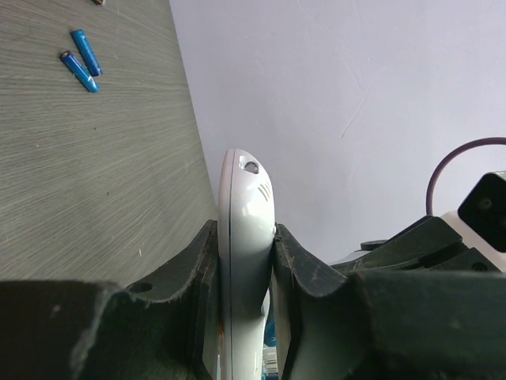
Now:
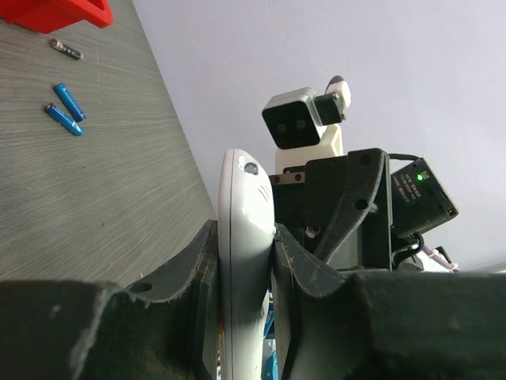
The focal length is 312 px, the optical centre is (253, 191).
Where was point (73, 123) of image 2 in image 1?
[89, 78]
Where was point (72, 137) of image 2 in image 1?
[85, 92]
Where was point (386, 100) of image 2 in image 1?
[403, 104]
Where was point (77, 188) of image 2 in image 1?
[86, 151]
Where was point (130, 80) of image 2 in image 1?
[147, 37]
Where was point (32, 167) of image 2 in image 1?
[42, 121]
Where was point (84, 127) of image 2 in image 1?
[99, 84]
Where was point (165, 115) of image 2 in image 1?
[177, 82]
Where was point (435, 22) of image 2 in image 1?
[468, 33]
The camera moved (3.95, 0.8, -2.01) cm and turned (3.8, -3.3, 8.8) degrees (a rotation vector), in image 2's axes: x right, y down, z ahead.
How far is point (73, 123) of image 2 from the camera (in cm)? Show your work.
Match in image 1: (89, 78)
Lens distortion: small
With the camera's turn undone = (89, 78) rotated by (-3.8, 3.3, -8.8) degrees = (101, 127)
Disparity in x = 101 − 73 = 28 px
Pixels from centre = 101 − 253 = -152 px
Depth = (focal length × move right − pixels from centre × move ahead) / disparity = (312 × 3.95 − (-152) × (-2.01)) / 28 = (1232.4 − 305.52) / 28 = 926.88 / 28 = 33.1 cm
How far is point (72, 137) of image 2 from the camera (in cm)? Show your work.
Match in image 1: (85, 92)
Lens distortion: small
With the camera's turn undone = (85, 92) rotated by (-3.8, 3.3, -8.8) degrees = (99, 141)
Disparity in x = 99 − 72 = 27 px
Pixels from centre = 99 − 253 = -154 px
Depth = (focal length × move right − pixels from centre × move ahead) / disparity = (312 × 3.95 − (-154) × (-2.01)) / 27 = (1232.4 − 309.54) / 27 = 922.86 / 27 = 34.2 cm
